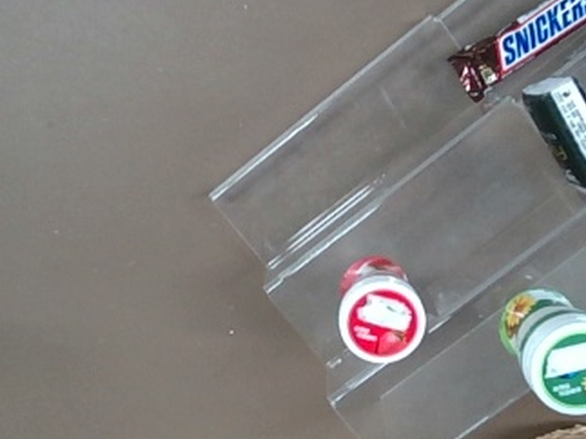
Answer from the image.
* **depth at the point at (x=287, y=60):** 23 inches
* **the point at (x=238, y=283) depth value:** 24 inches
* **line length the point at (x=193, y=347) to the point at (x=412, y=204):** 9 inches
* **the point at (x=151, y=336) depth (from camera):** 24 inches
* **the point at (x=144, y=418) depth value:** 25 inches
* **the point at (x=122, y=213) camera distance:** 24 inches
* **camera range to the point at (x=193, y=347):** 24 inches
